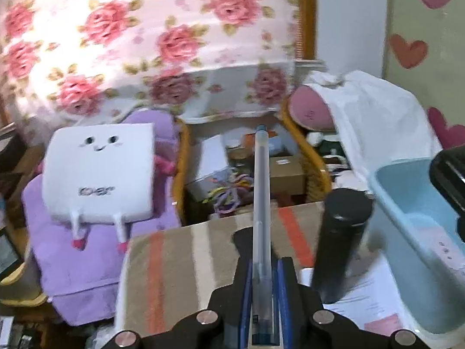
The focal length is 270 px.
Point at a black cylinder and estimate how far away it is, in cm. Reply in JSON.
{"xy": [341, 242], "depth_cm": 33.0}
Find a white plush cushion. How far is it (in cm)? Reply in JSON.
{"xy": [97, 177], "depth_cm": 64.6}
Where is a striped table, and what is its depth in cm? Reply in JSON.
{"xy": [180, 285], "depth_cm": 45.7}
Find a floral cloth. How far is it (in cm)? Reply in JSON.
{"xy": [154, 25], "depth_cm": 78.7}
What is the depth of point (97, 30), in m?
0.718
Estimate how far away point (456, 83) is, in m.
0.750
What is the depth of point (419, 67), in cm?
91.4
